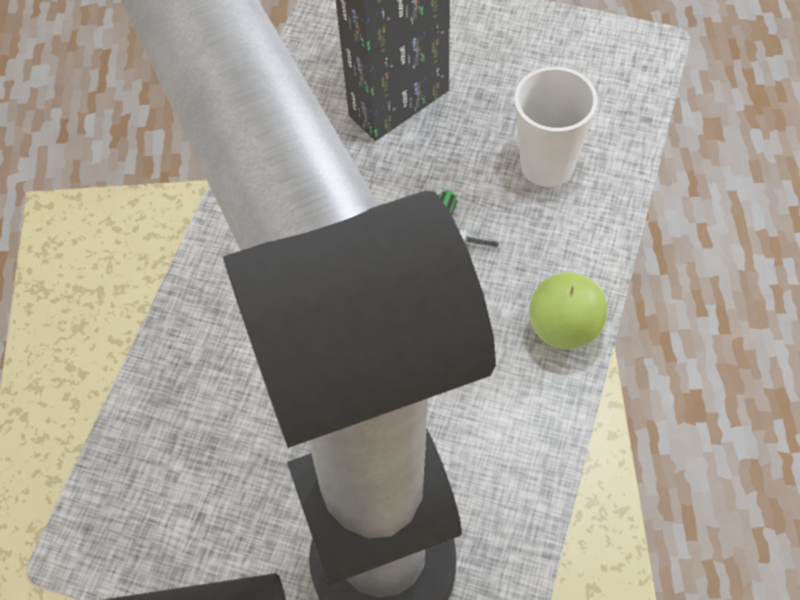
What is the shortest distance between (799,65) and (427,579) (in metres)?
1.346

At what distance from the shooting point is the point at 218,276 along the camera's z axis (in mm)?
979

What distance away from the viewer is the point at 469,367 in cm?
44.7

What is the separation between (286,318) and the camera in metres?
0.421

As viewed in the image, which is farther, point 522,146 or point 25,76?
point 25,76

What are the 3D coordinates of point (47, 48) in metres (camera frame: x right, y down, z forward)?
(-0.590, -0.421, 1.926)

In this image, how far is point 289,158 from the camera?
475 millimetres

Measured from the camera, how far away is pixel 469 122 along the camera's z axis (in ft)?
3.450

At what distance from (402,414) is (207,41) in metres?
0.190

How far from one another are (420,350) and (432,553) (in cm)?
41.8

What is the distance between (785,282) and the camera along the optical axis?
1.655 m

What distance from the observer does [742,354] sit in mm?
1600

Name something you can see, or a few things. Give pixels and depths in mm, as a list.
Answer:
- cup (552, 108): 996 mm

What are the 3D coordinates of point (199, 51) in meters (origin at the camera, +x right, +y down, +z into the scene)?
(-0.091, -0.112, 0.519)

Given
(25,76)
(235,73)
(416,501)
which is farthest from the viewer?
(25,76)

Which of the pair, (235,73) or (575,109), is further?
(575,109)

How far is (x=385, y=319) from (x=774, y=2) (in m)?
1.700

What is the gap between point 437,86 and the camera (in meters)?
1.050
